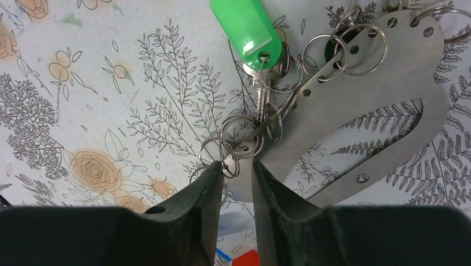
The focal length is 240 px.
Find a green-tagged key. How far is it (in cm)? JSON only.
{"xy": [241, 15], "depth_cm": 11.5}
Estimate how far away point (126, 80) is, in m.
0.146
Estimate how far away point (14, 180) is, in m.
0.202
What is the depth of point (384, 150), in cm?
14.4
